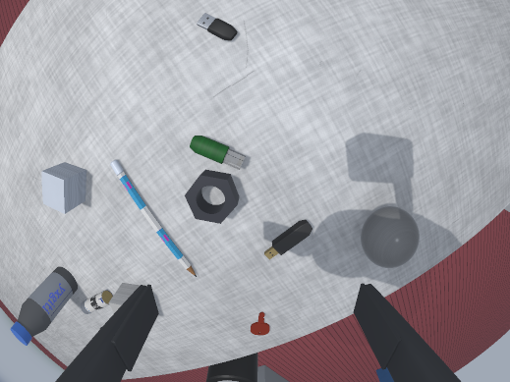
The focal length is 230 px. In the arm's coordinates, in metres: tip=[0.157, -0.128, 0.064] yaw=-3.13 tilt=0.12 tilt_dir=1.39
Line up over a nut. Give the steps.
Nut: at (208, 208)
Going straight down, the gripper lands at: (258, 197)
Error right in the picture ≈ -0.043 m
Error up in the picture ≈ -0.008 m
Picture right, in the arm's axes = (cos(yaw), sin(yaw)) = (cos(-3.13), sin(-3.13)) = (-1.000, -0.012)
Picture up, in the arm's axes = (-sin(yaw), cos(yaw)) = (0.012, -1.000)
Move = error right × picture right + error up × picture up = -0.043 × (-1.000, -0.012) + (-0.008) × (0.012, -1.000) = (0.043, 0.009) m
Goal = tip + move = (0.157, -0.128) + (0.043, 0.009) = (0.200, -0.119) m
Distance to move = √(0.043² + 0.009²) = 0.044 m
Already lined up (within 0.02 m)? 0.044 ≥ 0.02, so no
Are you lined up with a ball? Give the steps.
Ball: at (389, 237)
Going straight down, the gripper lands at: (258, 197)
Error right in the picture ≈ 0.105 m
Error up in the picture ≈ -0.014 m
Picture right, in the arm's axes = (cos(yaw), sin(yaw)) = (cos(-3.13), sin(-3.13)) = (-1.000, -0.012)
Picture up, in the arm's axes = (-sin(yaw), cos(yaw)) = (0.012, -1.000)
Move = error right × picture right + error up × picture up = 0.105 × (-1.000, -0.012) + (-0.014) × (0.012, -1.000) = (-0.105, 0.013) m
Goal = tip + move = (0.157, -0.128) + (-0.105, 0.013) = (0.052, -0.115) m
Distance to move = √((-0.105)² + 0.013²) = 0.106 m
Lined up (within 0.02 m)? 0.106 ≥ 0.02, so no
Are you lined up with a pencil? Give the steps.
Pencil: at (150, 216)
Going straight down, the gripper lands at: (258, 197)
Error right in the picture ≈ -0.103 m
Error up in the picture ≈ -0.017 m
Picture right, in the arm's axes = (cos(yaw), sin(yaw)) = (cos(-3.13), sin(-3.13)) = (-1.000, -0.012)
Picture up, in the arm's axes = (-sin(yaw), cos(yaw)) = (0.012, -1.000)
Move = error right × picture right + error up × picture up = -0.103 × (-1.000, -0.012) + (-0.017) × (0.012, -1.000) = (0.103, 0.018) m
Goal = tip + move = (0.157, -0.128) + (0.103, 0.018) = (0.260, -0.110) m
Distance to move = √(0.103² + 0.018²) = 0.105 m
Lined up (within 0.02 m)? 0.105 ≥ 0.02, so no
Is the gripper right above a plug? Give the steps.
Plug: at (289, 239)
Going straight down, the gripper lands at: (258, 197)
Error right in the picture ≈ 0.028 m
Error up in the picture ≈ -0.036 m
Picture right, in the arm's axes = (cos(yaw), sin(yaw)) = (cos(-3.13), sin(-3.13)) = (-1.000, -0.012)
Picture up, in the arm's axes = (-sin(yaw), cos(yaw)) = (0.012, -1.000)
Move = error right × picture right + error up × picture up = 0.028 × (-1.000, -0.012) + (-0.036) × (0.012, -1.000) = (-0.028, 0.036) m
Goal = tip + move = (0.157, -0.128) + (-0.028, 0.036) = (0.129, -0.092) m
Distance to move = √((-0.028)² + 0.036²) = 0.046 m
Lined up (within 0.02 m)? 0.046 ≥ 0.02, so no
